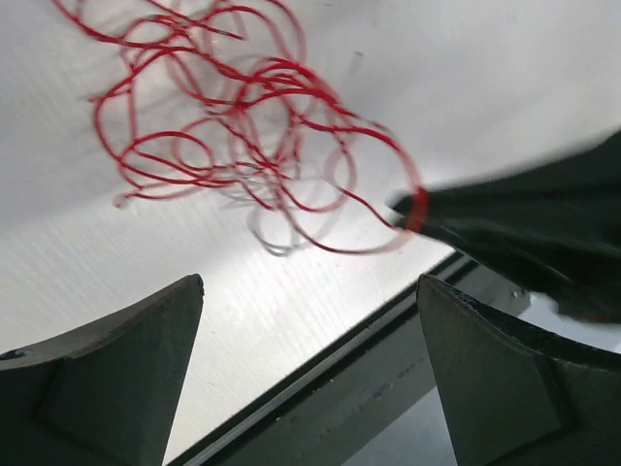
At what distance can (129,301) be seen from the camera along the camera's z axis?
0.687 ft

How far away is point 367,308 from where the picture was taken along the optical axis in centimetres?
31.7

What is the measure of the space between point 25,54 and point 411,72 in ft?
0.654

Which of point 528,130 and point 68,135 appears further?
point 528,130

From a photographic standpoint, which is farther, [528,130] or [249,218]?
[528,130]

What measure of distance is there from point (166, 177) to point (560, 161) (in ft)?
0.561

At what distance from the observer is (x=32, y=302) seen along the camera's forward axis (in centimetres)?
18.5

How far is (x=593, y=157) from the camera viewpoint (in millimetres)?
125

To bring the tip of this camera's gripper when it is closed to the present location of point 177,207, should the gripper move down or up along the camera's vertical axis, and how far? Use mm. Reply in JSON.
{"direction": "up", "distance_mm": 34}

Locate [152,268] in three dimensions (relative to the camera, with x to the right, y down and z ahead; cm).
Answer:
(-8.8, 1.6, 20.8)

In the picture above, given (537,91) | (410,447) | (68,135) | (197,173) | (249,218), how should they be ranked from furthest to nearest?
(410,447)
(537,91)
(249,218)
(197,173)
(68,135)

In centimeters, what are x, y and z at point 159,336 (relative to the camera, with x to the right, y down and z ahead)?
(-4.3, 2.7, 10.7)

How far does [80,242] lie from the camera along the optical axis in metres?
0.184

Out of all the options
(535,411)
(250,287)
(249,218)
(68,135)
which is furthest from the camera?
(250,287)

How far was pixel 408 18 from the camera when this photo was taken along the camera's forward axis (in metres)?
0.221

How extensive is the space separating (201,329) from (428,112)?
209 mm

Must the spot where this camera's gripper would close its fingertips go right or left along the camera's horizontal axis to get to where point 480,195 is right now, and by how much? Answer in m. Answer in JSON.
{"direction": "right", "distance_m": 0.065}

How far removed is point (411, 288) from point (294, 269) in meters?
0.129

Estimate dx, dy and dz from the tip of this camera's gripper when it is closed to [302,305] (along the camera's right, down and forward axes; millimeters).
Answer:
(-6, 31, 128)

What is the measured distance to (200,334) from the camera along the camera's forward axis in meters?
0.243

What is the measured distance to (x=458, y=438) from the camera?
0.107 meters

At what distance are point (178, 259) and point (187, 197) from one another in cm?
3.7

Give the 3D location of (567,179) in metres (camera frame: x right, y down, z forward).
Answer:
(0.087, -0.020, 0.128)

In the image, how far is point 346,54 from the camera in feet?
0.695

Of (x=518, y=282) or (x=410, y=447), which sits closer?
(x=518, y=282)

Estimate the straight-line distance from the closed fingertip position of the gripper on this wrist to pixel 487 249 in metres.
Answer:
0.082

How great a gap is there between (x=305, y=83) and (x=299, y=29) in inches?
1.02
